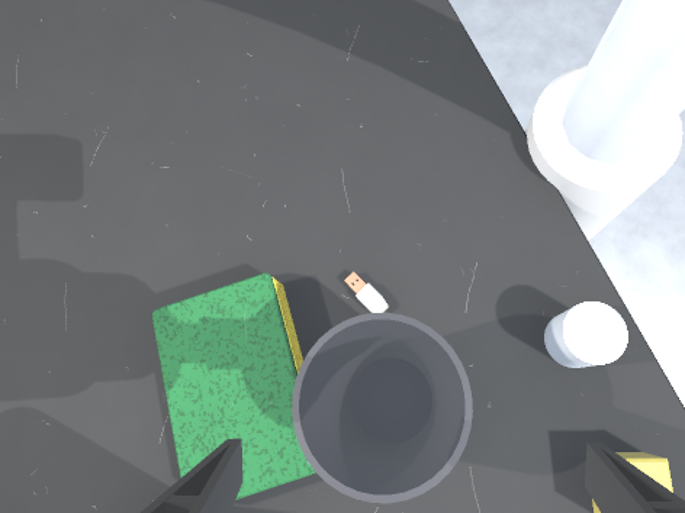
Question: Verify: TCP axis passes within 8.5 mm of the plug located at (366, 294).
Answer: nope

Question: Moving forward 80 mm along where it's aimed, does the hand stay short of the cup located at (382, 407)?
Answer: yep

Question: lateral delta fingertips to the cup located at (382, 407)
[mm] Roughly is fine. Tell me briefly.
Answer: 8 mm to the left or so.

Question: How do I reposition the tool tip sideways and up or down so it's aimed at the cylinder located at (587, 335), in mm? Roughly is fine. Tell me briefly.
Answer: About 96 mm to the right and 1 mm up.

